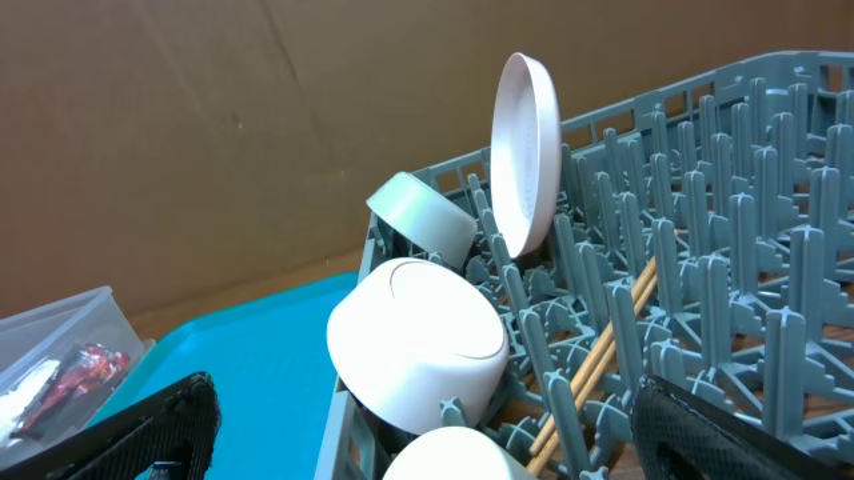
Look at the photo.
Only counting the approach direction, the grey metal bowl at pixel (420, 218) is forward of the fingertip plane by 293 mm.
Compared with the fingertips, the white plate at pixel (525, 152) sits off to the side by 101 mm right.
Lining up the fingers on the white cup means moving them 12 mm right and 71 mm down.
Counting only the direction the gripper points, the white cup is ahead of the jaw tips by 41 mm.
The separation between the fingertips and the grey dish rack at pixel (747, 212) measures 298 mm.
The off-center distance of the grey metal bowl at pixel (420, 218) from the gripper centerline is 4 mm left.
The horizontal offset in the image from the tool tip to the white bowl at pixel (416, 348) is 4 mm left.
Along the tool axis, the white bowl at pixel (416, 348) sits beyond the tool tip by 115 mm.
